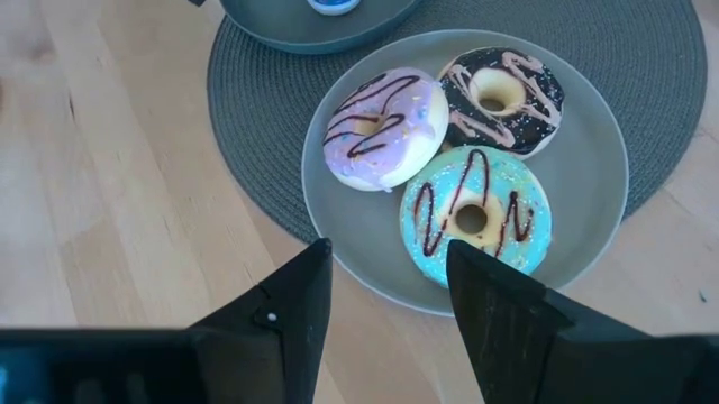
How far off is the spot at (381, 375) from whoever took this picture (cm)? 21.3 cm or so.
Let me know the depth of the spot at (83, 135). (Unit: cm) Roughly 31.5 cm.
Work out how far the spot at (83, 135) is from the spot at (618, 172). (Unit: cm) roughly 40.5 cm
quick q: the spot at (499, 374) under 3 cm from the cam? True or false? false
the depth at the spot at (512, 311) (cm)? I'd say 7.1 cm.
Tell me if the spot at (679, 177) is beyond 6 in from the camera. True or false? true
